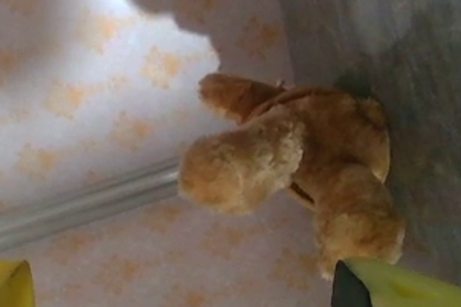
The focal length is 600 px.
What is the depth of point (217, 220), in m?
0.712
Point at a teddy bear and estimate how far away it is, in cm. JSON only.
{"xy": [313, 142], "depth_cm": 47.5}
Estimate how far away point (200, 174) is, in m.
0.424
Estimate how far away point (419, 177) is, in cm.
46.4
